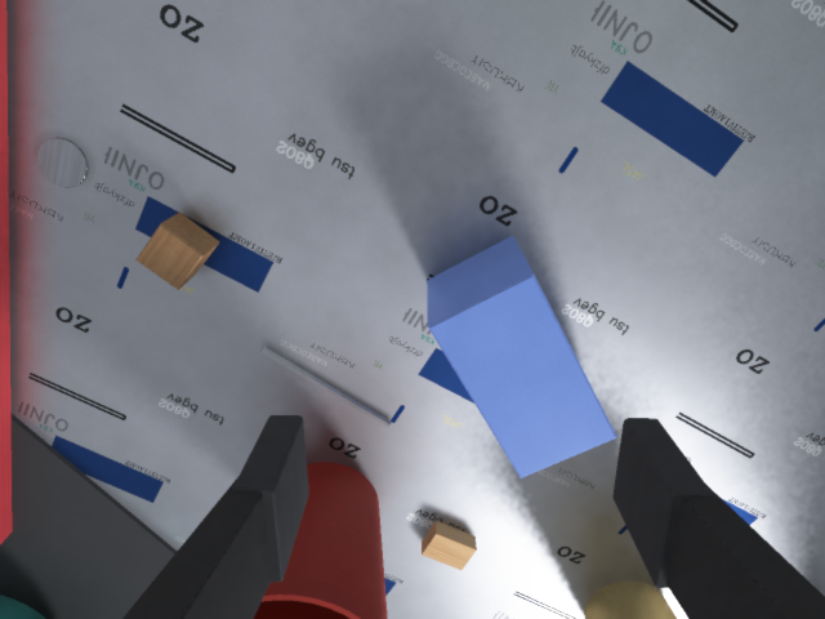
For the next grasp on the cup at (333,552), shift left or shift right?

left

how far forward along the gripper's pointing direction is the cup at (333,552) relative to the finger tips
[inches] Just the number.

2.7

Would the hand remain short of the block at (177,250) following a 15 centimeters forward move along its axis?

No

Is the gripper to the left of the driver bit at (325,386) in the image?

No

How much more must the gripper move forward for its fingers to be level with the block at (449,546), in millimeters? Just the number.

132

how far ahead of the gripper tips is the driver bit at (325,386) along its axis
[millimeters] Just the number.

133

